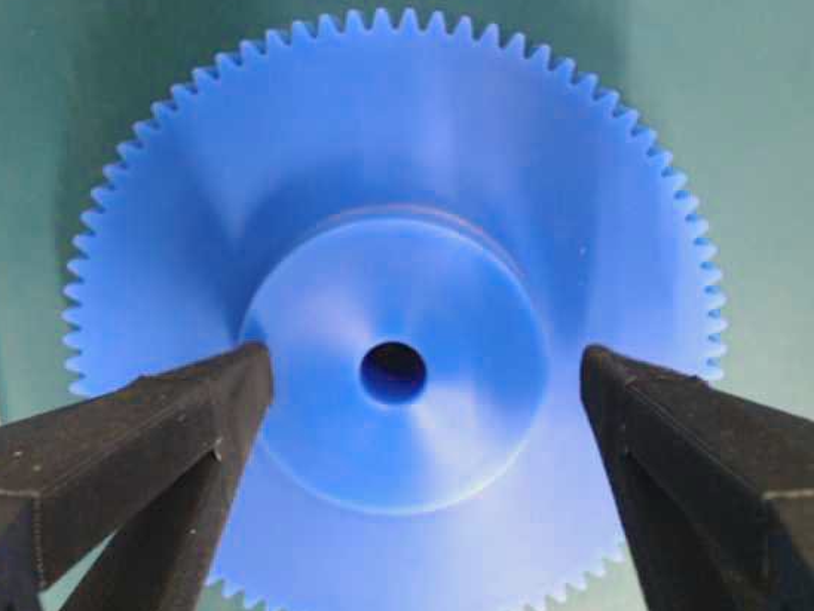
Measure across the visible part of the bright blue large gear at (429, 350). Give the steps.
Real span ≈ 11.8 cm
Edge pixels: (217, 65), (594, 571)
Span in pixels = √((594 − 217)² + (571 − 65)²) = 631 px
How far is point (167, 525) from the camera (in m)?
0.14
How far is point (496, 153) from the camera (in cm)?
16.0
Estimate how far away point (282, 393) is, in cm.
16.3
